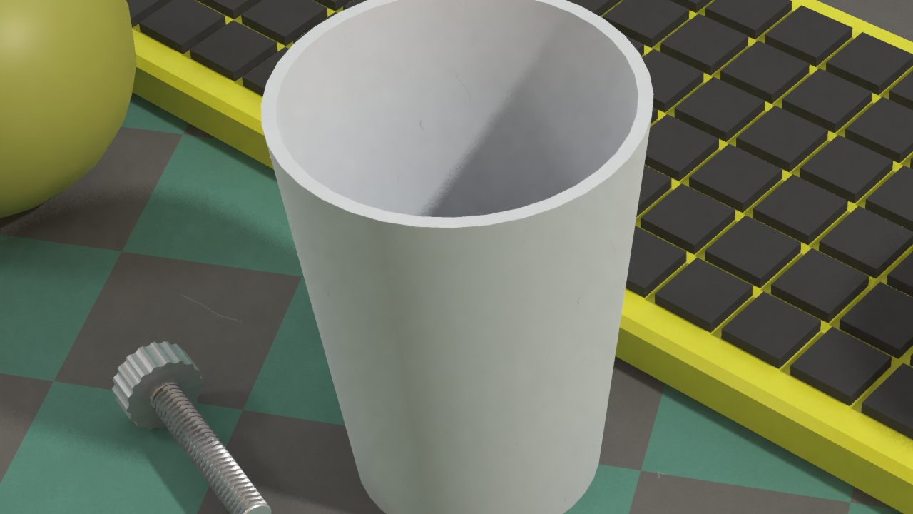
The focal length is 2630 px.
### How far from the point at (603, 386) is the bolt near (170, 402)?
~3.9 in

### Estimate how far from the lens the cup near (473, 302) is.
~20.2 in

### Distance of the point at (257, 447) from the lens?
~23.5 in

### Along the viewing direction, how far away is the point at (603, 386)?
~22.0 in

